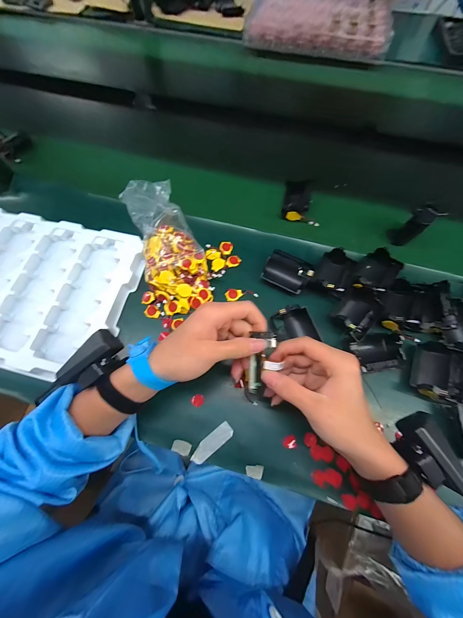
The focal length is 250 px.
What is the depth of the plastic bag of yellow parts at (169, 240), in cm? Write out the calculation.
Edges: (147, 181), (185, 298)
Physical size ≈ 19.4 cm
Size in pixels = √((185 - 147)² + (298 - 181)²) = 123 px
Distance = focal length · physical size / size in pixels = 250 · 19.4 / 123 = 39.4 cm
